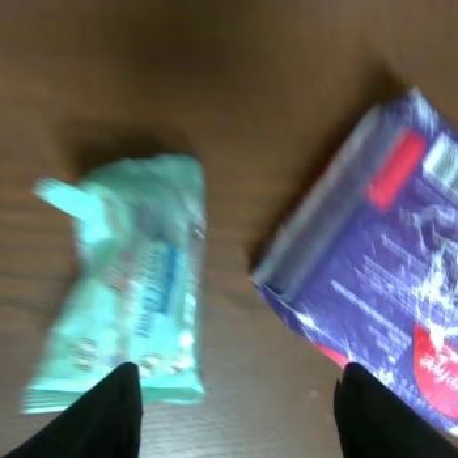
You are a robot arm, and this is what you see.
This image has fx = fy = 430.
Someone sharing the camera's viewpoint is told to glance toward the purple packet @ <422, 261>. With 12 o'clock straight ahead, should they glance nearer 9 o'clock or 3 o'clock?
3 o'clock
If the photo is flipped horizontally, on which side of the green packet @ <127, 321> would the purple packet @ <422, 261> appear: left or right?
left
